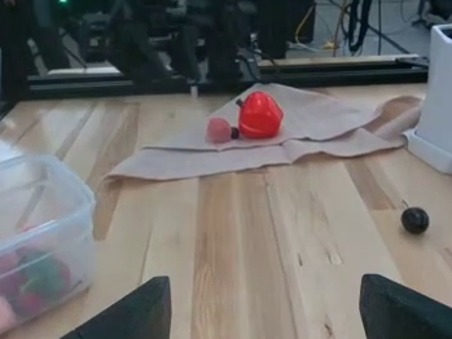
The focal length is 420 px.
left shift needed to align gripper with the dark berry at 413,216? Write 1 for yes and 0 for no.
0
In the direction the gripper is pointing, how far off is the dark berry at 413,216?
27.5 cm
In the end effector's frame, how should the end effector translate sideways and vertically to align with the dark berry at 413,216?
16.6 cm to the right / 8.0 cm down
